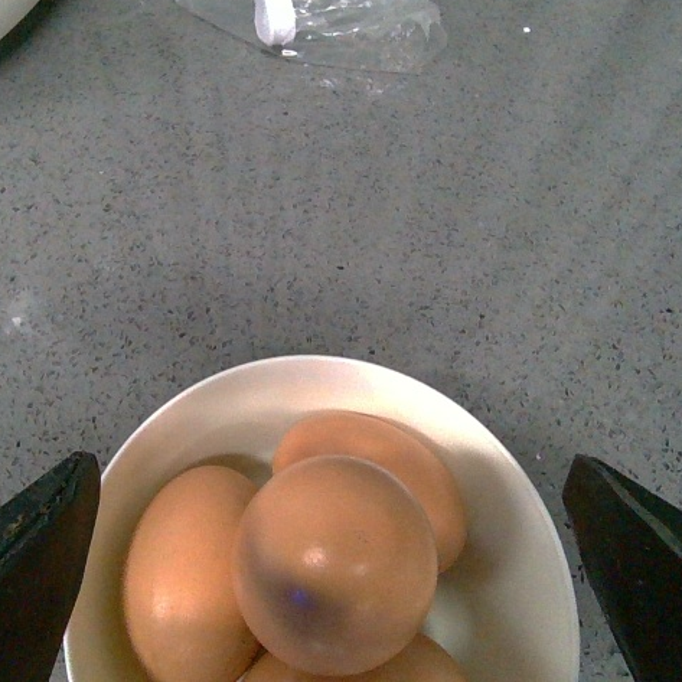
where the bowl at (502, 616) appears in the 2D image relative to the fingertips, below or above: below
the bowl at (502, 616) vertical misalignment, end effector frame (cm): 6.5 down
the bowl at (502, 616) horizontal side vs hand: right
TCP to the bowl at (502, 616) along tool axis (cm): 1.7
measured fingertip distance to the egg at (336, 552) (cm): 1.5
